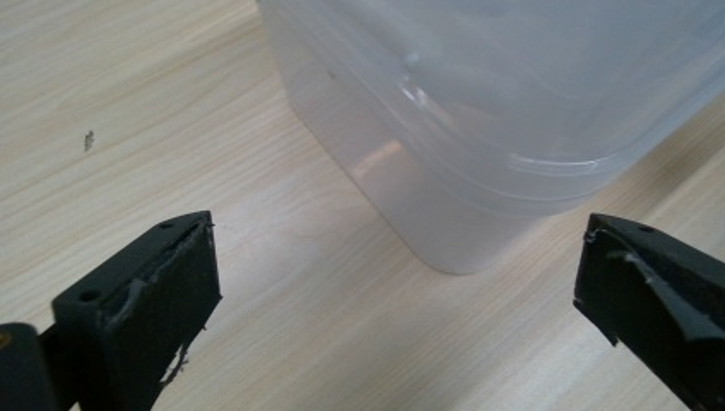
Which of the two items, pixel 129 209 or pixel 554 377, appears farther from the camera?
pixel 129 209

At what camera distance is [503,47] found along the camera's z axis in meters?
0.262

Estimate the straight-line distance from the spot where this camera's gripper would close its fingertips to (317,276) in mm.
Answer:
96

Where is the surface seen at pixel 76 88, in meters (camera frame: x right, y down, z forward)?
(-0.199, -0.082, 0.256)

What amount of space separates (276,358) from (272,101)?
0.159 metres

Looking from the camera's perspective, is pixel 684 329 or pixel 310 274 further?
pixel 310 274

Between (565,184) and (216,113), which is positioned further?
(216,113)

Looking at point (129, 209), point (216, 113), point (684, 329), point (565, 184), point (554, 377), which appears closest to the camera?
point (684, 329)

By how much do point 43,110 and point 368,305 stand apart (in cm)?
25.3

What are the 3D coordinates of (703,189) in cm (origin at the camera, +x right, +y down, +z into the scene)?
(19.6, -1.0, 21.2)

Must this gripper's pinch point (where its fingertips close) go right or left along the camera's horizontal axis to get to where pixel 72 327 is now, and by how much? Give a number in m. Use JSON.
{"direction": "left", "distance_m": 0.055}

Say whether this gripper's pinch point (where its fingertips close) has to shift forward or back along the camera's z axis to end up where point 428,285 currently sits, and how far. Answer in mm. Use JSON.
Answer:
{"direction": "forward", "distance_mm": 82}

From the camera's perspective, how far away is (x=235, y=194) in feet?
0.717

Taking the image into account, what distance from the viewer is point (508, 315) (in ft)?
0.617

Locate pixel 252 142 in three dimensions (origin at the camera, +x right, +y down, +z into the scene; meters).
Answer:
(-0.070, -0.040, 0.234)

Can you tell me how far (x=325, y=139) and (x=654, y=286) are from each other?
0.587 feet

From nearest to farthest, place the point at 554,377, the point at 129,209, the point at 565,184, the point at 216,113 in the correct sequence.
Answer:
the point at 565,184, the point at 554,377, the point at 129,209, the point at 216,113

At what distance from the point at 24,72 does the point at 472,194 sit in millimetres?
325

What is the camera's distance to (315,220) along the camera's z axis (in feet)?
0.695

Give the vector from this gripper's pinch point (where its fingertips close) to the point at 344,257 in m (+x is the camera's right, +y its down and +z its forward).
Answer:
(-0.019, 0.021, 0.089)

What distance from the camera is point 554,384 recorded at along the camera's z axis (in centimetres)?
17.4

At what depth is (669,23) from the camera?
0.888ft

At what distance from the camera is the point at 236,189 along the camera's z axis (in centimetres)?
22.0

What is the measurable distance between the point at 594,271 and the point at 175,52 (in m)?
0.293

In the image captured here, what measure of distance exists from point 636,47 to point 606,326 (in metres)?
0.269

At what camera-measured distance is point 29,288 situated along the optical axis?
19.7 centimetres

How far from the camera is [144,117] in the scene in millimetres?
244
